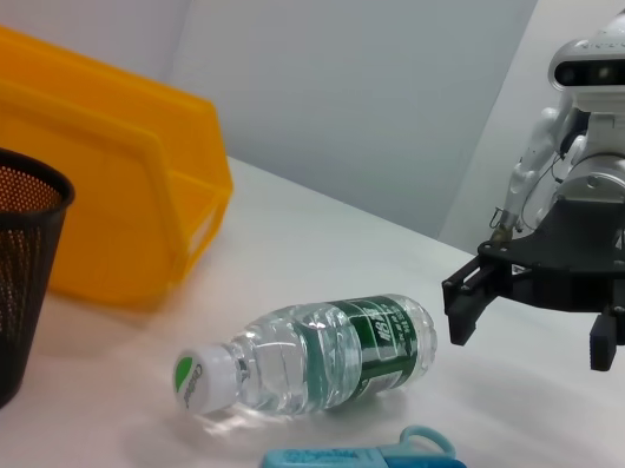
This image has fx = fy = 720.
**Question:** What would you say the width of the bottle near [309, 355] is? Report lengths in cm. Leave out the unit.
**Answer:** 5.9

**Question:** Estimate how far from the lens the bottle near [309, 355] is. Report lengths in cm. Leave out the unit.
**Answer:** 38.7

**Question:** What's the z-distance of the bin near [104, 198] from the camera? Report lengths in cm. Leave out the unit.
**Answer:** 41.8

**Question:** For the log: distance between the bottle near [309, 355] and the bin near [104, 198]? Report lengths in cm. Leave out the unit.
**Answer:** 15.0

